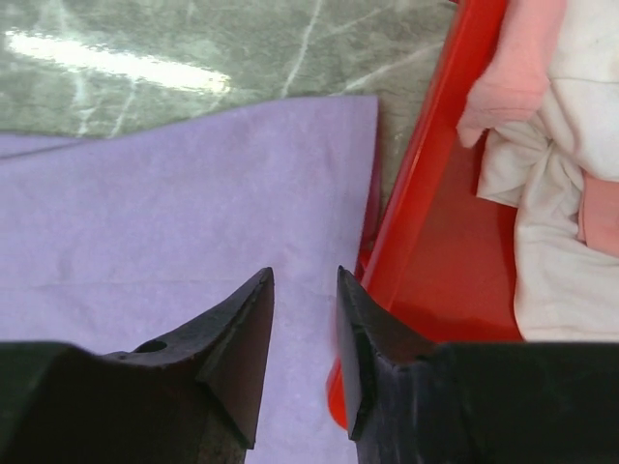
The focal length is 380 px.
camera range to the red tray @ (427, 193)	15.9 cm
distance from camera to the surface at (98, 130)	21.7 cm
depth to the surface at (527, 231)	22.8 cm
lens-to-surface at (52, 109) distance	21.3 cm
